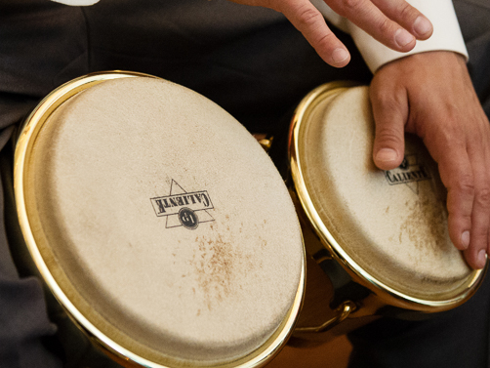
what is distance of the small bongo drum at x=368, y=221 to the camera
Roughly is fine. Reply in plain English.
It's 572 mm away.
